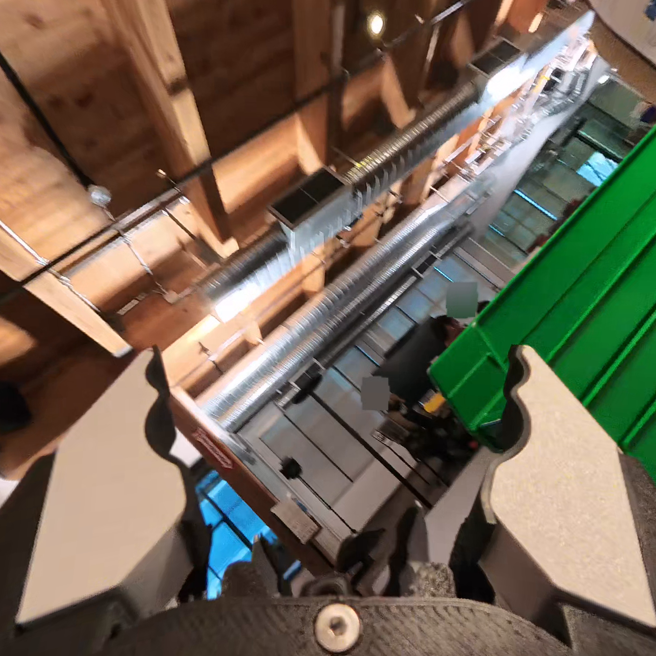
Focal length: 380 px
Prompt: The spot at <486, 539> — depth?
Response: 6.4 centimetres.

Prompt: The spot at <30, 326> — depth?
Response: 286.4 centimetres.

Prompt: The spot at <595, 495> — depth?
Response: 6.9 centimetres.

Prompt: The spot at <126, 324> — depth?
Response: 345.2 centimetres.

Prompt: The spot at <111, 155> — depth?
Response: 258.0 centimetres.

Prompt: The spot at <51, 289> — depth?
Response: 236.6 centimetres.

